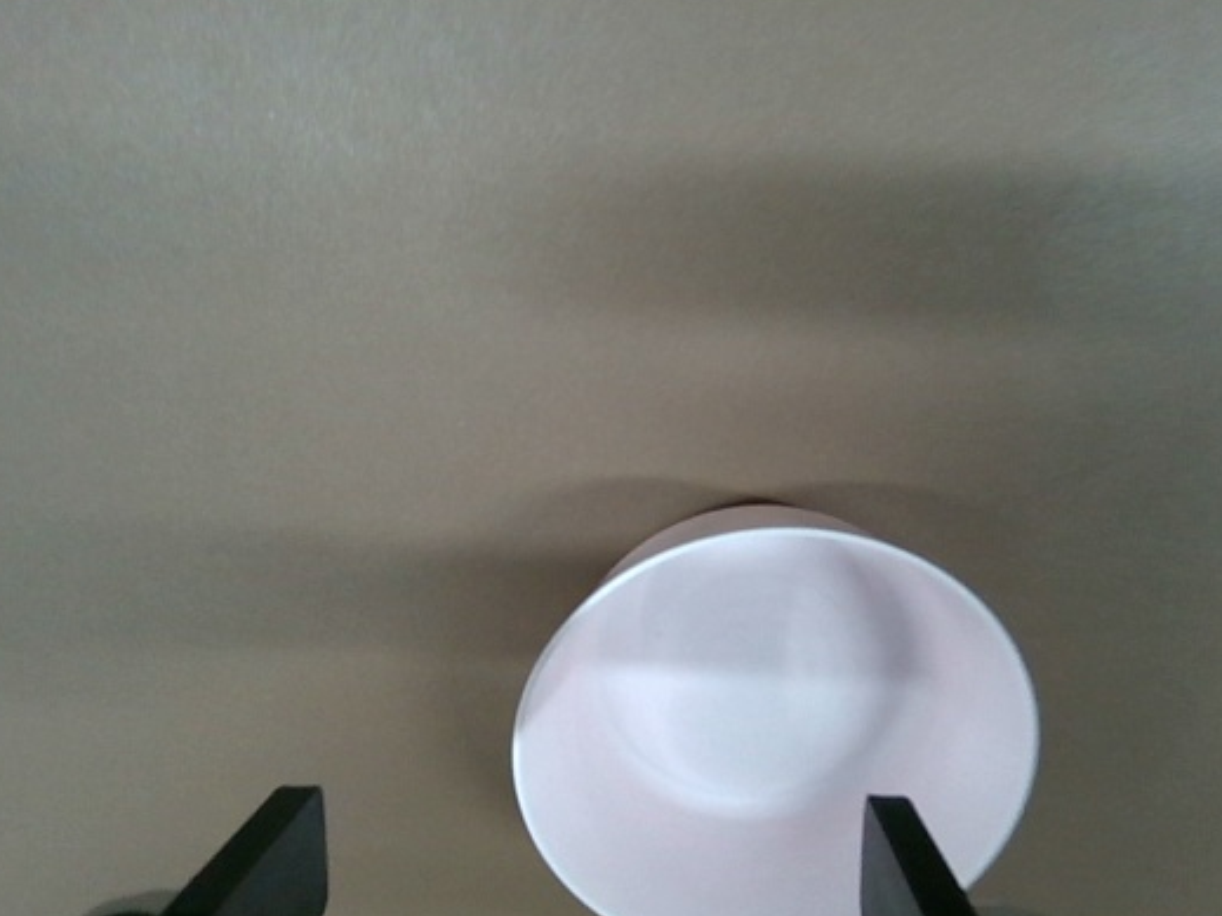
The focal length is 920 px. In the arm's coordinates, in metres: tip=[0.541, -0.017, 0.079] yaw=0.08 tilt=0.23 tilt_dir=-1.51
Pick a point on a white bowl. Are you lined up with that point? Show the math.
White bowl: at (773, 667)
Where the gripper would land: (614, 639)
Offset right in the image: about 0.043 m
Offset up in the image: about -0.010 m
Image right, in the arm's axes = (cos(yaw), sin(yaw)) = (cos(0.08), sin(0.08)) = (0.997, 0.080)
Image up, in the arm's axes = (-sin(yaw), cos(yaw)) = (-0.080, 0.997)
Move = offset right * image right + offset up * image up = 0.043 * (0.997, 0.080) + (-0.010) * (-0.080, 0.997) = (0.044, -0.007) m
Goal = tip + move = (0.541, -0.017) + (0.044, -0.007) = (0.585, -0.024) m
Distance to move = sqrt(0.044^2 + (-0.007)^2) = 0.045 m
Lined up (within 0.02 m)? 0.045 >= 0.02, so no
